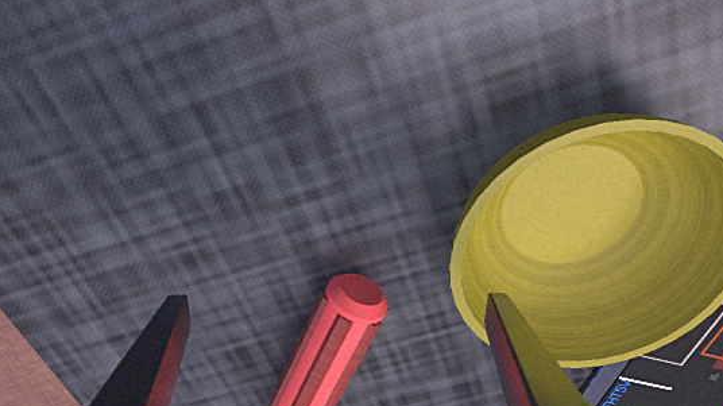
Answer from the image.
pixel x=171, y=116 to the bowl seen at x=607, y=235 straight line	5.5 inches
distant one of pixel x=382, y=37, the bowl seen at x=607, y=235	The bowl seen at x=607, y=235
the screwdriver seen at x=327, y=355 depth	8.3 inches
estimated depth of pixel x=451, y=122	7.6 inches
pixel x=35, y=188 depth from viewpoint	7.7 inches
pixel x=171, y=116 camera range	7.3 inches
